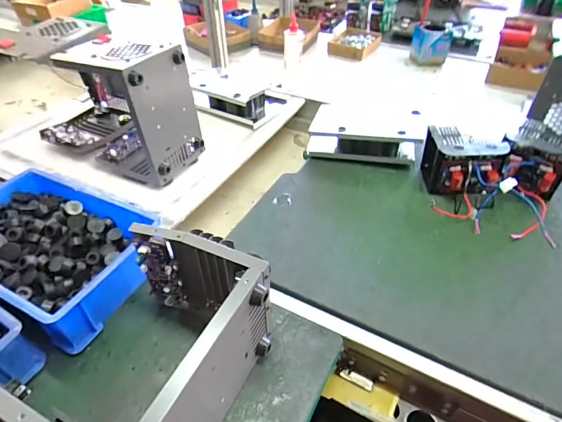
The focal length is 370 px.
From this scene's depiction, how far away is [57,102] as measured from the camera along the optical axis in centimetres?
118.8

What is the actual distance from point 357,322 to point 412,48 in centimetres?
101.8

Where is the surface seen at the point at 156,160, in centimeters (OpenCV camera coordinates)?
(-23.8, -9.6, 70.2)

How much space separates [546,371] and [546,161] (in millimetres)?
375

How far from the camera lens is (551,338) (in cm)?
48.2

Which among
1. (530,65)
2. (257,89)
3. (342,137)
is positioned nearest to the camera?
(342,137)

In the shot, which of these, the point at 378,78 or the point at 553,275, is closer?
the point at 553,275

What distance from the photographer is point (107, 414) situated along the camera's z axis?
1.394ft

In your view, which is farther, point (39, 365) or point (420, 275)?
point (420, 275)

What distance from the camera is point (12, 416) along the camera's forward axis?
0.29 m

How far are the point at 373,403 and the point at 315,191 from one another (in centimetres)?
36.9

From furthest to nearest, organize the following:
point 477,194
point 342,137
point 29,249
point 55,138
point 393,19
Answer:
point 393,19 → point 55,138 → point 342,137 → point 477,194 → point 29,249

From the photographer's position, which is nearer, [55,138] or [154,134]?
[154,134]

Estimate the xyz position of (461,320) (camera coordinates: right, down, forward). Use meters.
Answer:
(0.249, 0.151, 0.507)

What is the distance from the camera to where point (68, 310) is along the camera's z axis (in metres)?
0.44

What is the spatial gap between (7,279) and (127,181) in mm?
296

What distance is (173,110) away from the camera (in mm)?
705

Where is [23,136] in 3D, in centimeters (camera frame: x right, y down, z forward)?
(-62.5, -18.0, 89.3)

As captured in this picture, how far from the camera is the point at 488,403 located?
17.46 inches

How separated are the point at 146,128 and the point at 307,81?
0.56 metres

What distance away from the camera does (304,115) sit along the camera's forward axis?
1.02 meters

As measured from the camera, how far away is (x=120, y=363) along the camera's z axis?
0.47m

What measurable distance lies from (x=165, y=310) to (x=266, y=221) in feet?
0.74
